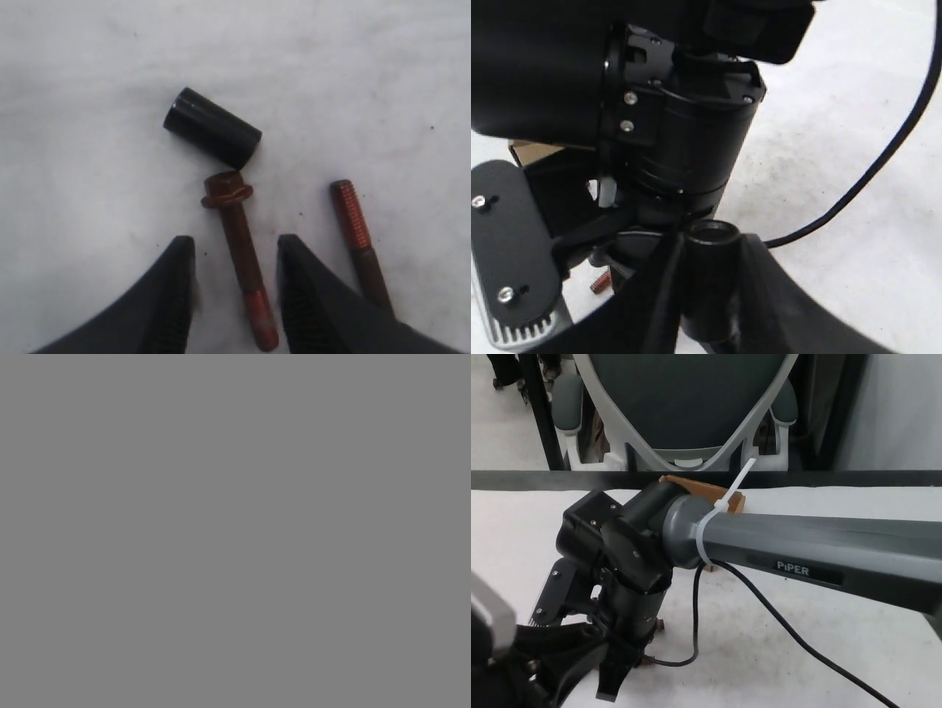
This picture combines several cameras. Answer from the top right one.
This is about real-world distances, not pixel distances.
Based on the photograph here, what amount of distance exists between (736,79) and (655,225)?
77 millimetres

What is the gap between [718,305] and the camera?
0.108 meters

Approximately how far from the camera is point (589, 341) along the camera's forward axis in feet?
0.198

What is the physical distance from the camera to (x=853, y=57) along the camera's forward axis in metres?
0.598

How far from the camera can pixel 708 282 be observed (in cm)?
10.6

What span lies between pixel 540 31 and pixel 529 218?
0.072m

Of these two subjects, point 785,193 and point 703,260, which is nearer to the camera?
point 703,260

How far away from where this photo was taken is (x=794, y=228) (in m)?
0.354

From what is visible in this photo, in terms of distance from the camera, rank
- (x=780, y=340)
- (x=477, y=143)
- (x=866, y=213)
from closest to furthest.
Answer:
(x=780, y=340)
(x=866, y=213)
(x=477, y=143)

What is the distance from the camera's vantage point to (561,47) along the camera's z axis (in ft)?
0.418

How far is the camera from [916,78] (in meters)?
0.551

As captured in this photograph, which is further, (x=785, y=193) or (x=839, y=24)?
(x=839, y=24)

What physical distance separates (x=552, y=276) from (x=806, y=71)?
1.675 ft

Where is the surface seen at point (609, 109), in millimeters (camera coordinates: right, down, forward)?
(-38, -20, 143)

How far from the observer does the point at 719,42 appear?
0.440ft

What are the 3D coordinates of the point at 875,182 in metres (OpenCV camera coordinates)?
(0.183, 0.023, 0.397)

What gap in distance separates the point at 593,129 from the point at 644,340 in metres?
0.101

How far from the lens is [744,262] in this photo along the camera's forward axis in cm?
10.0

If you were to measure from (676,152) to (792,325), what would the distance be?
98 mm

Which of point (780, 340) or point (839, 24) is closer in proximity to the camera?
point (780, 340)

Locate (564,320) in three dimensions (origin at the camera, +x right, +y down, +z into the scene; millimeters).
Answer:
(-55, 61, 141)

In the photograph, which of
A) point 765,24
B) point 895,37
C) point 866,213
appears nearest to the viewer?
point 765,24

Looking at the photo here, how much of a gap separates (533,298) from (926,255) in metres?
0.330
